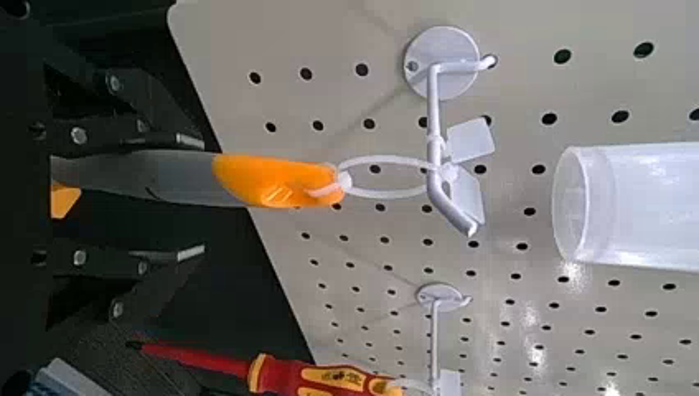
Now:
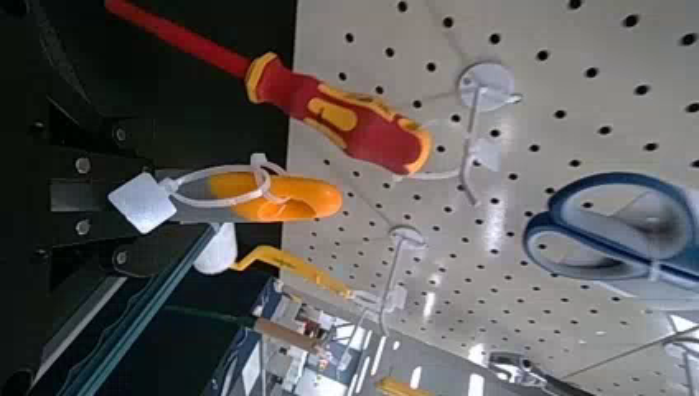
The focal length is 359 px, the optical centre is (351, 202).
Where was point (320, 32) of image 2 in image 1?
[299, 285]
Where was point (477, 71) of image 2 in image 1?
[427, 291]
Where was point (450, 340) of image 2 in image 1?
out of view
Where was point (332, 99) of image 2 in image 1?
[313, 384]
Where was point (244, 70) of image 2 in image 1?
[246, 374]
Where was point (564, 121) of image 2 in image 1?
[517, 305]
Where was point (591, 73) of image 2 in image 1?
[516, 275]
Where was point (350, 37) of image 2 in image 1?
[322, 282]
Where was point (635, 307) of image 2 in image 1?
out of view
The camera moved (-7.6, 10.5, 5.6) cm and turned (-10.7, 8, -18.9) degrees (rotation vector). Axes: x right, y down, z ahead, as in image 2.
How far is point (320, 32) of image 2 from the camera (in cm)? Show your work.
In image 1: (299, 285)
Lens distortion: small
Without the rotation = (299, 285) rotated by (10.7, -8, 18.9) degrees = (235, 190)
Parallax in y = 190 - 32 = 158 px
Pixels from centre = 190 - 202 = -12 px
Depth = (focal length * move down - pixels from centre * move ahead) / parallax = (359 * 10.5 - (-12) * 5.6) / 158 = (3769.5 - (-67.2)) / 158 = 3836.7 / 158 = 24.3 cm
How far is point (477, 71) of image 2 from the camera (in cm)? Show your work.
In image 1: (427, 291)
Lens distortion: small
Without the rotation = (427, 291) rotated by (10.7, -8, 18.9) degrees = (354, 233)
Parallax in y = 233 - 71 = 162 px
Pixels from centre = 233 - 202 = 31 px
Depth = (focal length * move down - pixels from centre * move ahead) / parallax = (359 * 10.5 - 31 * 5.6) / 162 = (3769.5 - 173.6) / 162 = 3595.9 / 162 = 22.2 cm
